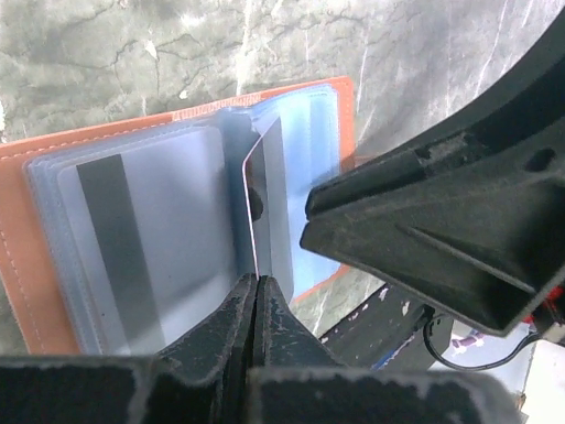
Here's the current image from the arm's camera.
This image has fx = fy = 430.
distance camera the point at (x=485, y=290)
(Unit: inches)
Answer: 6.1in.
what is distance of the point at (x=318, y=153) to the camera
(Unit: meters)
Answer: 0.196m.
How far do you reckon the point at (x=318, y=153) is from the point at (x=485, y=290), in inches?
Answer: Around 3.5in, point to point.
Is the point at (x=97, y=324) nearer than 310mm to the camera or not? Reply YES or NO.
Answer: YES.
